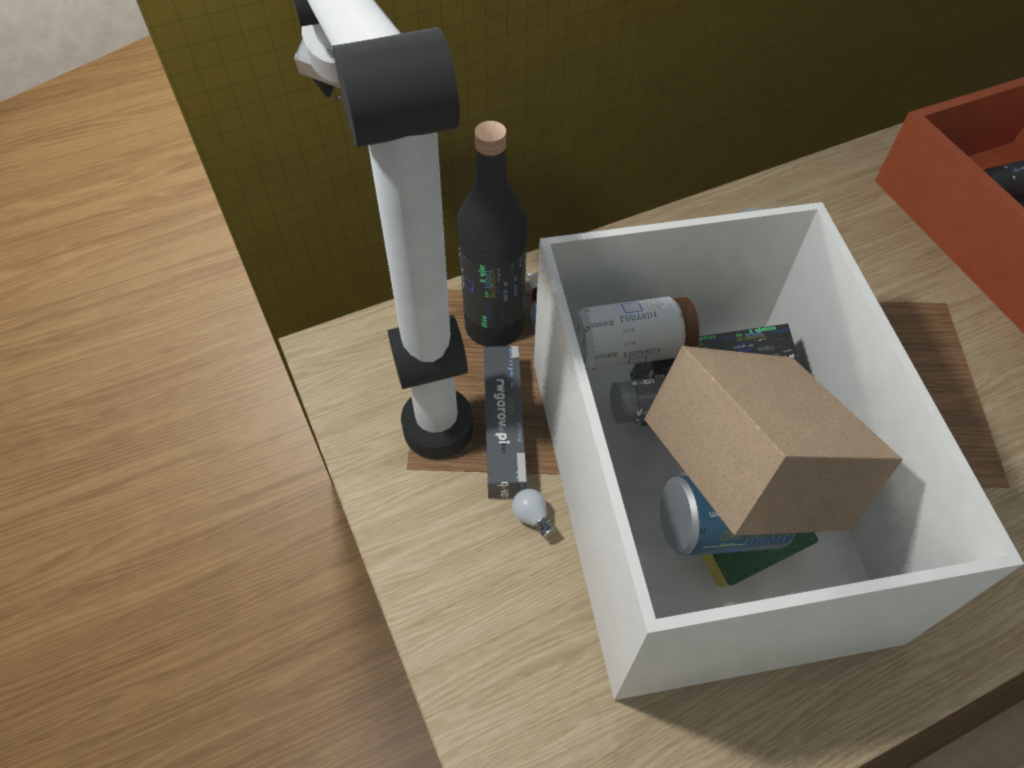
Looking through the camera, the bulb at (x=533, y=511) is about 33.3 inches away.
The z-distance from the camera to the bottle at (x=492, y=246) is 33.4 inches.
A straight line from the bottle at (x=492, y=246) to the box at (x=504, y=422) would be 7.7 inches long.
Of the jar at (x=636, y=331) and the surface at (x=723, y=654), the camera is farther from the jar at (x=636, y=331).
From the look of it, the box at (x=504, y=422) is 35.3 inches from the camera.
Straight-line distance, the surface at (x=515, y=53) to the surface at (x=703, y=659): 33.1 inches.
